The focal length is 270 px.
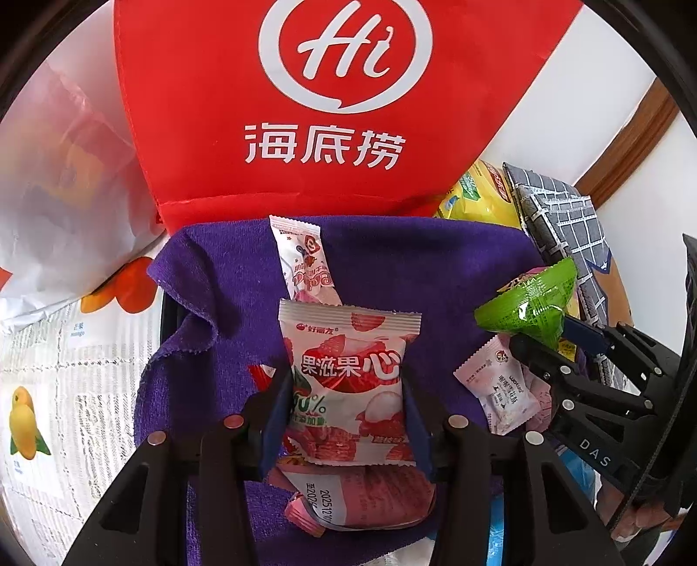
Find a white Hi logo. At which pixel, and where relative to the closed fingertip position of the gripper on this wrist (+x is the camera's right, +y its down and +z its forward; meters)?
(340, 109), offset (-0.001, -0.137, -0.017)

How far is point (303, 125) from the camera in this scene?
0.12 meters

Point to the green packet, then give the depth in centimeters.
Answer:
[531, 304], 12.5 centimeters

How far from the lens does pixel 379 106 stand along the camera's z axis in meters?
0.11

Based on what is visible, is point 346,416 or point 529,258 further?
point 529,258

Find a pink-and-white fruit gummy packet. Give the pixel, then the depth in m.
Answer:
(348, 383), 0.100 m

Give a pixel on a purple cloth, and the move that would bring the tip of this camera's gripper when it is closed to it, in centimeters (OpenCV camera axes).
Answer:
(227, 270), offset (-8.0, -5.7, 4.0)

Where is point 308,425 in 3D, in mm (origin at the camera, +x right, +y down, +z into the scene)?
(-13, 47, 95)

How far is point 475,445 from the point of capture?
0.06 m

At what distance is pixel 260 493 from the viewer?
11.2cm

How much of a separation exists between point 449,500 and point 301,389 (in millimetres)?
69

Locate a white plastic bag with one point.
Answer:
(57, 183)

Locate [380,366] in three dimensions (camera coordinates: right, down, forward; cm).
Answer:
(1.5, 2.5, 10.4)

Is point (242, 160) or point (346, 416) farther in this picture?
point (242, 160)

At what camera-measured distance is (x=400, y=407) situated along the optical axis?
0.10m

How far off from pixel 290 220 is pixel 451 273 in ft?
0.47

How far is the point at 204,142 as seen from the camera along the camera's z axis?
112 millimetres

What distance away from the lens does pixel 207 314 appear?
0.14 m

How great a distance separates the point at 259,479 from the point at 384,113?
0.17 m

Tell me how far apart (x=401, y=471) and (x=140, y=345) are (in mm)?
175

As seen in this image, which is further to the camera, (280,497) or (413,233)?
(413,233)

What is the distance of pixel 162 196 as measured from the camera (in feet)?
0.44
